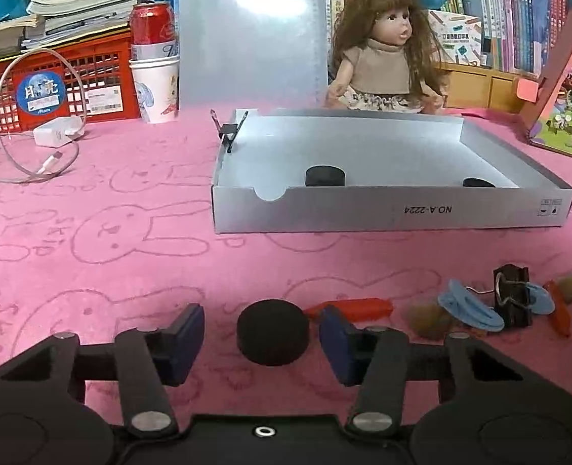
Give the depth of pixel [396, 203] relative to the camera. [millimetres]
Around 249 mm

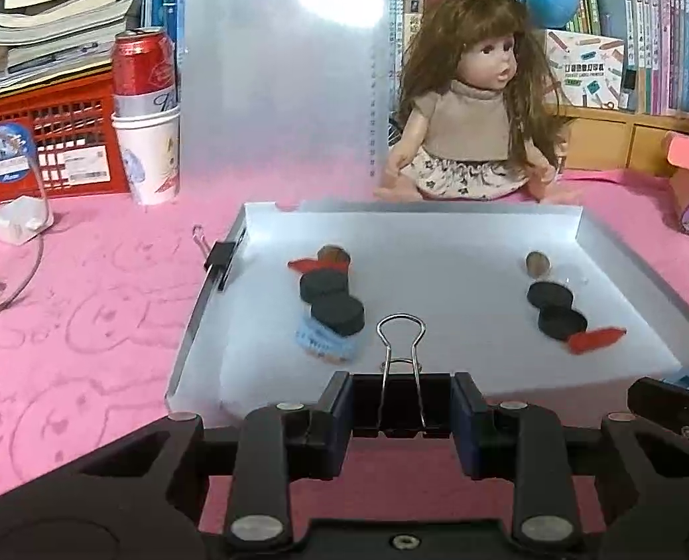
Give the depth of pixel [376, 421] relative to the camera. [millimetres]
Around 141 mm

